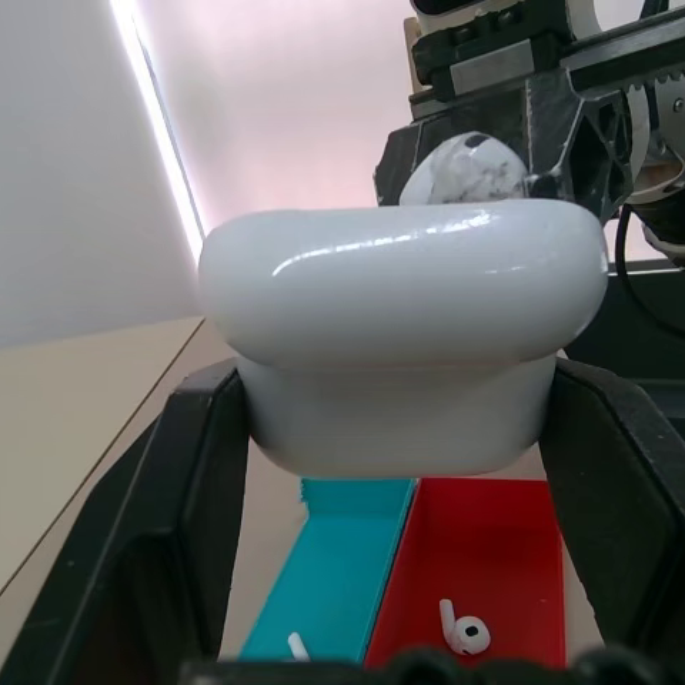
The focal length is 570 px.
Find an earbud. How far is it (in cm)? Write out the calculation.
Pixel: (468, 638)
Endpoints: (442, 620), (487, 647)
Size in pixels = √((487 − 442)² + (647 − 620)²) = 52 px
Real size ≈ 2.2 cm
Distance = focal length × real size / size in pixels = 570 × 2.2 / 52 = 24.1 cm
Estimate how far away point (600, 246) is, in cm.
7.4
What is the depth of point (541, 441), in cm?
9.8
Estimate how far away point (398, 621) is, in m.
0.251
